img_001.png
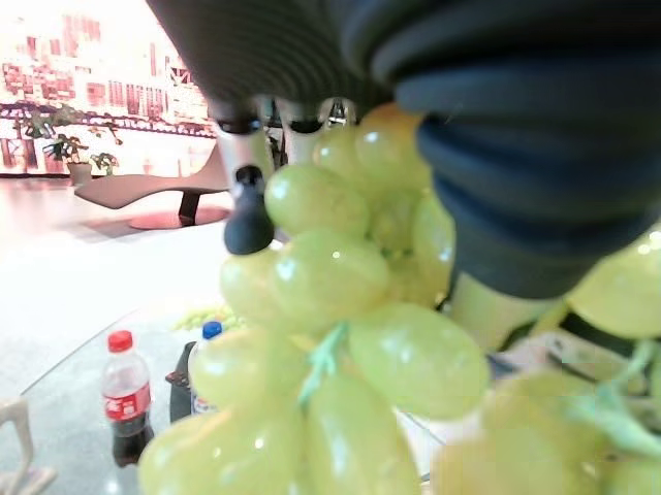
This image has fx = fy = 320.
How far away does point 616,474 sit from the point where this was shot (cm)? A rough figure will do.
8 centimetres
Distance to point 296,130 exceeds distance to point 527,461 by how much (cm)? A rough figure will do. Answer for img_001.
4 centimetres
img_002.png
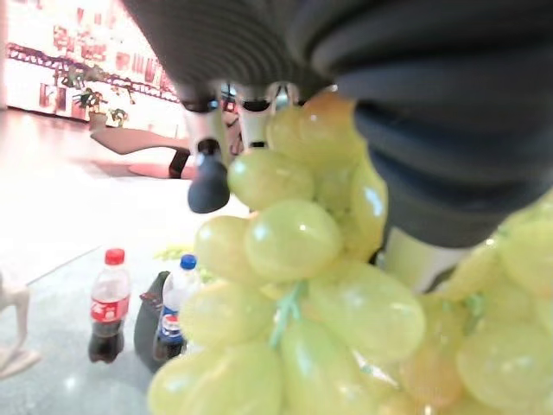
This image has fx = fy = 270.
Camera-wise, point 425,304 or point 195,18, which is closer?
point 195,18
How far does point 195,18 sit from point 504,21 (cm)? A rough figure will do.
6 centimetres
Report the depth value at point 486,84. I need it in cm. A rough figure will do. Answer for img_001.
5 centimetres
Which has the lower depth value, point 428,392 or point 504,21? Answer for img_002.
point 504,21
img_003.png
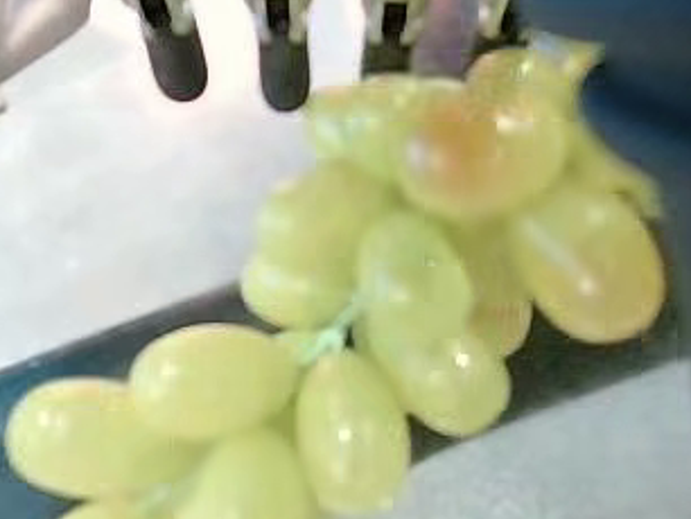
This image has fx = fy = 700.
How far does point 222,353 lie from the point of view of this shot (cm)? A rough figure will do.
12 centimetres
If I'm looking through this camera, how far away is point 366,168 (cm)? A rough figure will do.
12 centimetres
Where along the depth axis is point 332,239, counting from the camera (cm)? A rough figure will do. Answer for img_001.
9 centimetres
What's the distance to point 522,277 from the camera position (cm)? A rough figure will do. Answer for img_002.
8 centimetres
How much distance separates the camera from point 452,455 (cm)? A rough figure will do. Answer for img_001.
9 centimetres
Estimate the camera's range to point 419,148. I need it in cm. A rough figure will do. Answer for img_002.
5 centimetres
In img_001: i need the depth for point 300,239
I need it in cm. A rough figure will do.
9 centimetres
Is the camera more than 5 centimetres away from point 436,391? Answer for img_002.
yes
